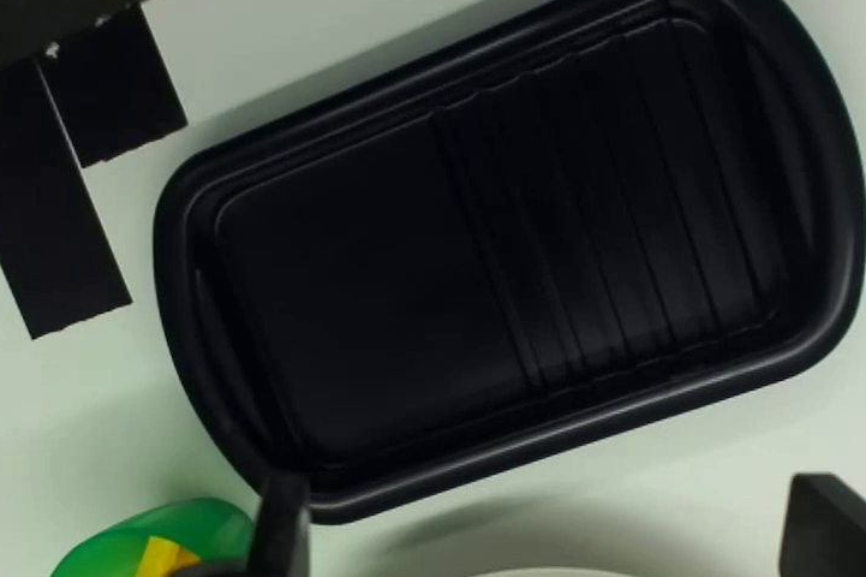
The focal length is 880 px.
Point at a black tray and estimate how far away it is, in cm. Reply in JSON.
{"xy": [519, 251], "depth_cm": 34.3}
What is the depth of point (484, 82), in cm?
32.7
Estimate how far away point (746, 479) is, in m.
0.352
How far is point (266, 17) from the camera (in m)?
0.343
